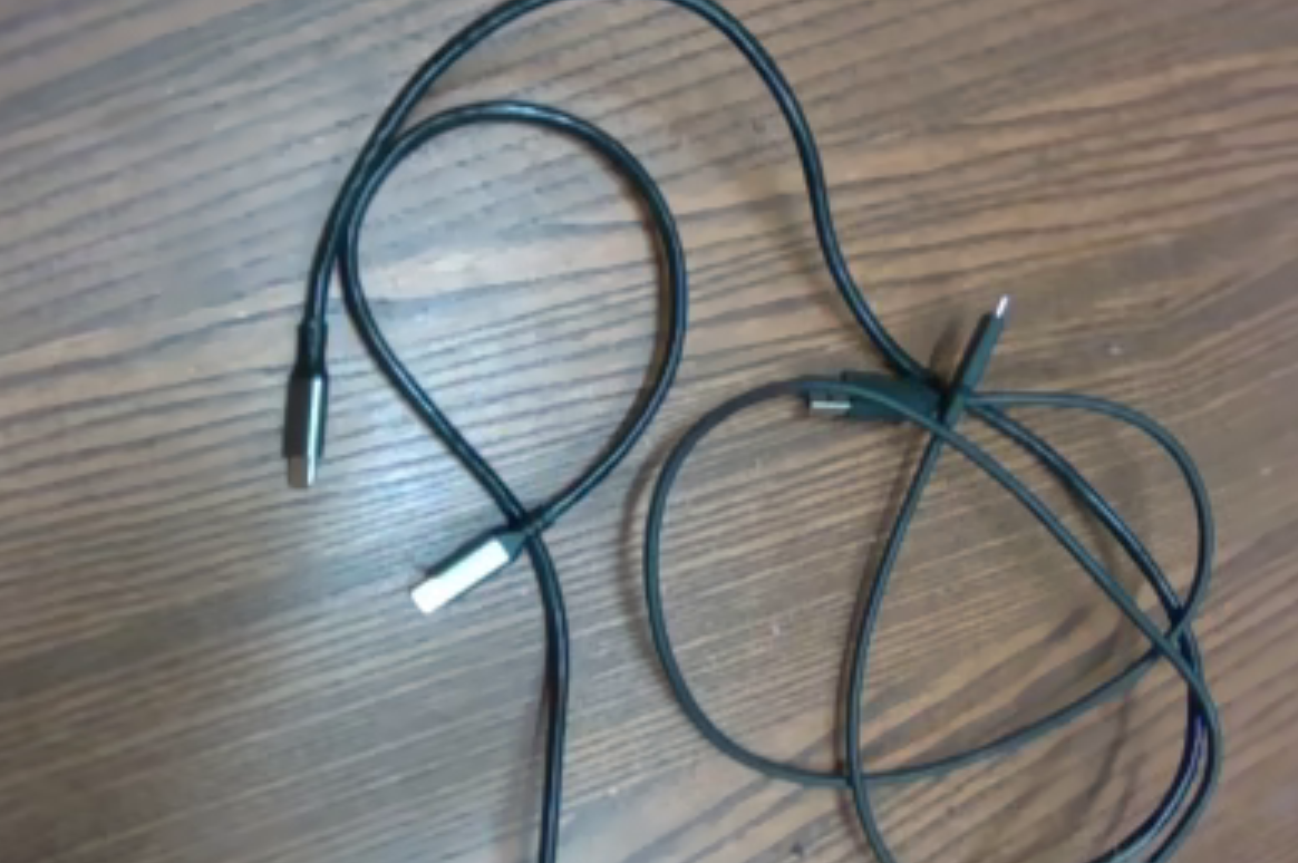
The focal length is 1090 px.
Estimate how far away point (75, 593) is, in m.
0.277
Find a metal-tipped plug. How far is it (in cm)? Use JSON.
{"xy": [490, 553], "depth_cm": 29.8}
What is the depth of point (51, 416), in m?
0.273
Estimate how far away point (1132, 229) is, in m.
0.361
